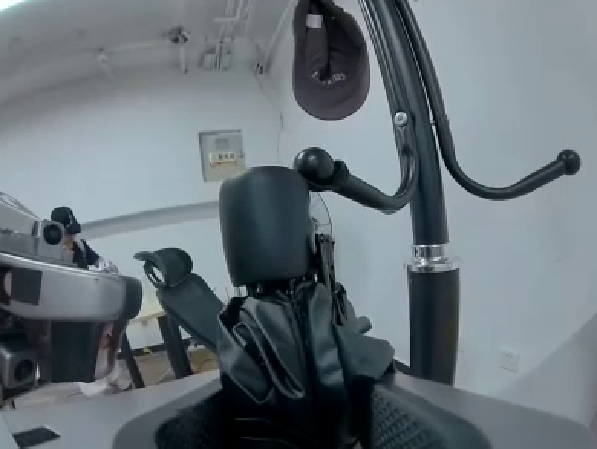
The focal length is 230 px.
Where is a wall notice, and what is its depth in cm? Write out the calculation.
Position in the image: (221, 154)
Opposite edges: (201, 158), (244, 153)
Apparent size = √((244 − 201)² + (158 − 153)²) = 43 px
Actual size ≈ 47.4 cm
Depth = focal length × actual size ÷ apparent size = 230 × 47.4 ÷ 43 = 253.5 cm
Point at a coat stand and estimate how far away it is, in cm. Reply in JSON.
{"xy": [415, 183], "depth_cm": 17.1}
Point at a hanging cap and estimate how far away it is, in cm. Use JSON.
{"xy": [332, 52], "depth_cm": 37.7}
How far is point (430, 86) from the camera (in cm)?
16.6
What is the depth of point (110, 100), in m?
1.851
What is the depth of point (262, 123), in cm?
252.8
